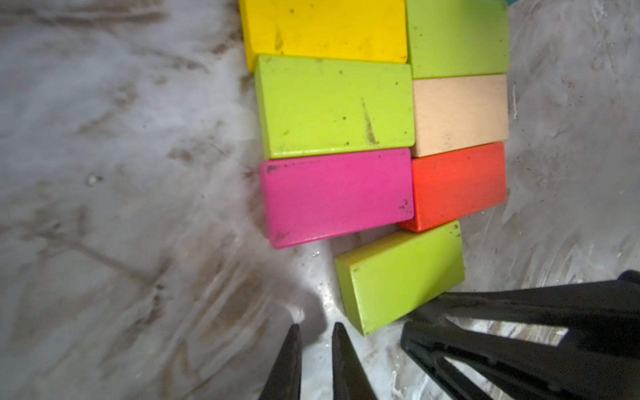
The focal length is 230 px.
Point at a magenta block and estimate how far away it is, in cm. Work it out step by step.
Position in the image: (337, 197)
Opposite edges: (333, 154), (344, 234)
Size in the image = √((344 − 333)² + (234 − 154)²) = 81 px
True size ≈ 2.8 cm
Distance = focal length × true size ÷ size in the image = 230 × 2.8 ÷ 81 = 8.0 cm
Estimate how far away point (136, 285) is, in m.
0.075
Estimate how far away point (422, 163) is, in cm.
9.4
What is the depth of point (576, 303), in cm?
8.5
